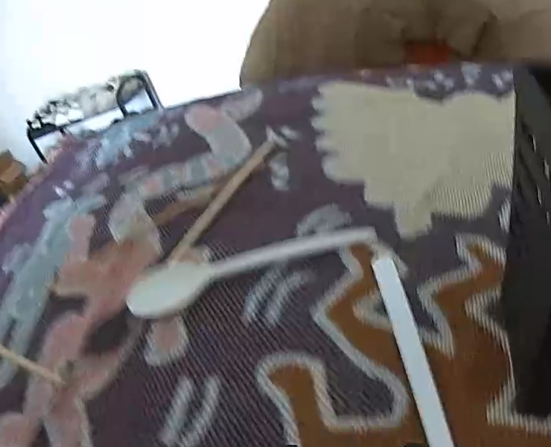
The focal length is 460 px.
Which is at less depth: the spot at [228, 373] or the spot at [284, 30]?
The spot at [228, 373]
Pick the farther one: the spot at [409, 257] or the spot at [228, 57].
The spot at [228, 57]
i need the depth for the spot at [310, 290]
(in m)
0.247 meters
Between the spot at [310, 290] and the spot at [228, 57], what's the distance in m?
1.707 meters
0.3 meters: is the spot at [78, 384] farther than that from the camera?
No
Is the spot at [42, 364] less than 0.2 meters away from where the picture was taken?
No
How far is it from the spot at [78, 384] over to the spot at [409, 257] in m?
0.208 meters
